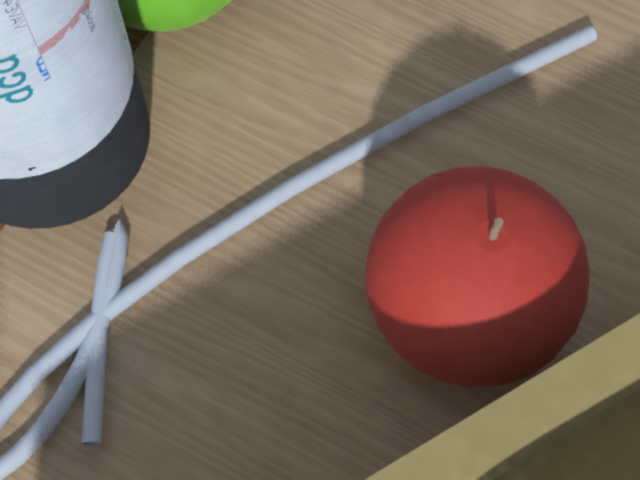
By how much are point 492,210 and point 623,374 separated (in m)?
0.061

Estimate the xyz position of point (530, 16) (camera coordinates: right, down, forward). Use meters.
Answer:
(0.082, -0.088, 0.398)

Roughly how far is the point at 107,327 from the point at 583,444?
16.2 centimetres

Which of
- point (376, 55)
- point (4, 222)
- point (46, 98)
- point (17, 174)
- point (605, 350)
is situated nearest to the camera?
point (605, 350)

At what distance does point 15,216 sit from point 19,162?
4.2cm

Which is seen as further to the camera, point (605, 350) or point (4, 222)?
point (4, 222)

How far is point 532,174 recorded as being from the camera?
0.371 m

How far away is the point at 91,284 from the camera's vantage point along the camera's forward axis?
0.352 meters

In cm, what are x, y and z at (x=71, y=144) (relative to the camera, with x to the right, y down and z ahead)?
(-7.8, -3.0, 31.7)

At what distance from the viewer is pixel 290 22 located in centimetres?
39.5

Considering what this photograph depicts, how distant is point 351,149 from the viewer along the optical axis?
1.204 feet

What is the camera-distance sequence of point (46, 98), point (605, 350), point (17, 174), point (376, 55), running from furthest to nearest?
point (376, 55), point (17, 174), point (46, 98), point (605, 350)

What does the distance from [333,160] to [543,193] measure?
8.7cm

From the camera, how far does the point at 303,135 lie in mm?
376

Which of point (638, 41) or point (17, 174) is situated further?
point (638, 41)

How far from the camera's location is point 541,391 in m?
0.262

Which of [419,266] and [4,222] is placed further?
[4,222]

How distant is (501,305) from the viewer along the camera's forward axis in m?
0.288

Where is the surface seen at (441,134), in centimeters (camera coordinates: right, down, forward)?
(4.5, -3.9, 37.7)

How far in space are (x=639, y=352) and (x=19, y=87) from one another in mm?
182

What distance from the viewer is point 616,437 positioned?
33.1 centimetres

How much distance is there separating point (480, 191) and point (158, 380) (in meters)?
0.125

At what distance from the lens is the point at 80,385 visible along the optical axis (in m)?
0.334
